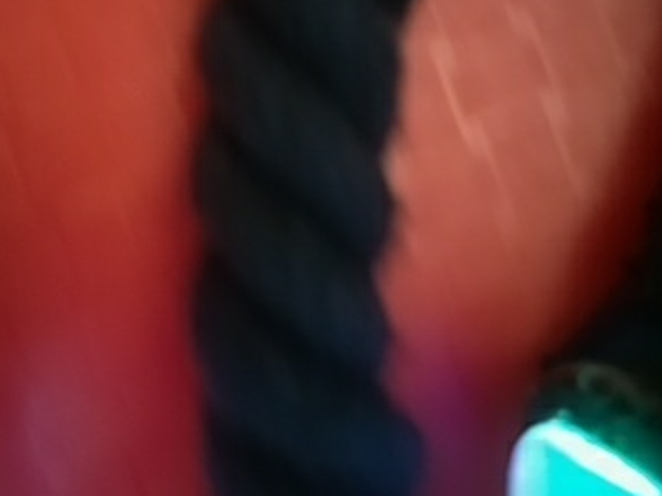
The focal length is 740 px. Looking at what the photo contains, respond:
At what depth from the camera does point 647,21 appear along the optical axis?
70 mm

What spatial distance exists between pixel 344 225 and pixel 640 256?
27 mm

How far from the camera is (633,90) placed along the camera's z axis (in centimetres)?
7.0

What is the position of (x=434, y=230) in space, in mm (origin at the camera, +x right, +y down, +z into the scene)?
(9, -2, 68)

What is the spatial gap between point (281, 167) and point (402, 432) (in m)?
0.025

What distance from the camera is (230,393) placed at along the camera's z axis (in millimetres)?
64

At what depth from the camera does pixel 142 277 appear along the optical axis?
0.066 metres

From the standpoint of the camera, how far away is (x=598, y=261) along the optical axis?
0.230 ft

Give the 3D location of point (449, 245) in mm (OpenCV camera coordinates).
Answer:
(11, 0, 69)

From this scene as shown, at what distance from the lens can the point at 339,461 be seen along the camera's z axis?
6.4 centimetres

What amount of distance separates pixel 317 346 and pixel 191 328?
0.038ft

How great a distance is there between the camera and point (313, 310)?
0.206 feet

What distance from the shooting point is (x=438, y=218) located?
68 millimetres

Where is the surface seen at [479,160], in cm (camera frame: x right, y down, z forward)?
(1.3, -0.8, 6.9)

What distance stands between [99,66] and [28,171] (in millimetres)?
12

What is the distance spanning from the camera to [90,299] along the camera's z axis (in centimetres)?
6.6

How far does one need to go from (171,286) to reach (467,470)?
32 millimetres

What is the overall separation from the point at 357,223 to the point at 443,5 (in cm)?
2.2
